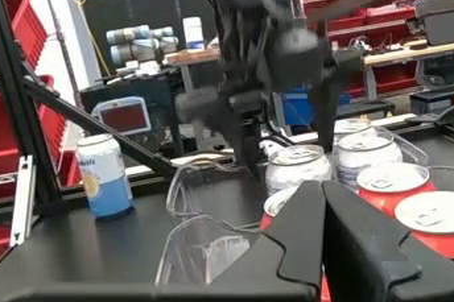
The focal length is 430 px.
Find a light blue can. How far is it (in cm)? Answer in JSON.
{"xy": [104, 180], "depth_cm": 64.2}
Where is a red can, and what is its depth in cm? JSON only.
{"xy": [444, 215], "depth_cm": 25.7}
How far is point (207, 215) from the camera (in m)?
0.624
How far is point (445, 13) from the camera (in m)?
2.959
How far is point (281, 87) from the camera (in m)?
0.347
